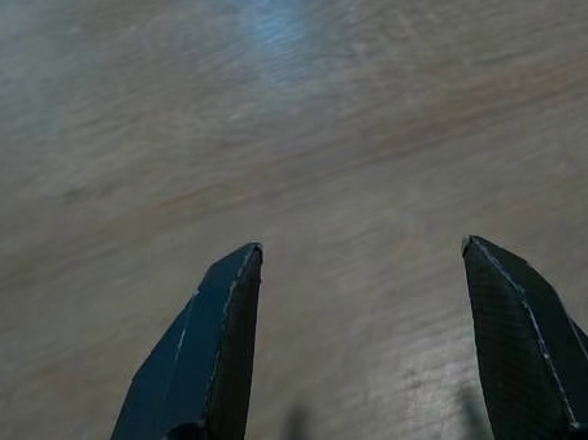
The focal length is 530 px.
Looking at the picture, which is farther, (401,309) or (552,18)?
(552,18)

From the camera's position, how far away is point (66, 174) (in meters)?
0.259

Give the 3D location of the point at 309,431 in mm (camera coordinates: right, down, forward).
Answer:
(5, 61, 159)

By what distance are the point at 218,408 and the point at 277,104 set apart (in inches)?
7.68

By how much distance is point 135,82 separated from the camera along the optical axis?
0.289 m

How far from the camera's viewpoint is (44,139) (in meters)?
0.278

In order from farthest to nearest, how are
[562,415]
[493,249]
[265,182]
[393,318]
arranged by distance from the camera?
1. [265,182]
2. [393,318]
3. [493,249]
4. [562,415]

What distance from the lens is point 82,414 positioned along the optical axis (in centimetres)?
18.3

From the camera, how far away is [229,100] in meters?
0.262

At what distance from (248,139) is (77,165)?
0.278 feet

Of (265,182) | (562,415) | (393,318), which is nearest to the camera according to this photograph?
(562,415)

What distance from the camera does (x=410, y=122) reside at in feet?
0.737

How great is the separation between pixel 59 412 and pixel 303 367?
8.4 centimetres

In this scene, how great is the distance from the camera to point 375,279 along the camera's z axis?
0.185 meters

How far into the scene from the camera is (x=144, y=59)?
11.84 inches

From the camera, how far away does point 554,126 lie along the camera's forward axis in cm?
20.6

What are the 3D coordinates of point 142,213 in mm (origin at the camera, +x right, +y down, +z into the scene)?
(-64, -3, 232)

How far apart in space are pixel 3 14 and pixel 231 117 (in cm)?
22.4

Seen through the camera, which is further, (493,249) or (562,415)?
(493,249)

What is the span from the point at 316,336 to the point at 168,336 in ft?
0.333

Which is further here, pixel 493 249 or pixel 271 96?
pixel 271 96

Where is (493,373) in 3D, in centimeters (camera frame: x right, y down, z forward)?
(3.4, 2.6, 9.2)

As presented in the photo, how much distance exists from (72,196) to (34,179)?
0.028 meters
